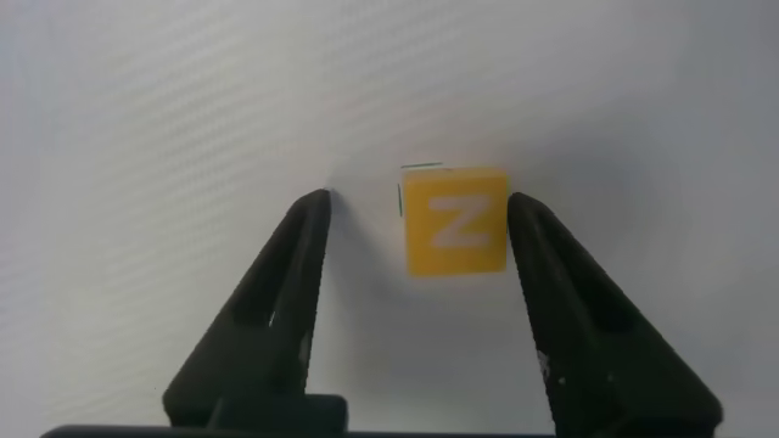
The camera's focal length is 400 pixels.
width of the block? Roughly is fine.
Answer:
Probably around 3 centimetres.
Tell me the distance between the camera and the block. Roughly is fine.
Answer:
I'd estimate 11 centimetres.
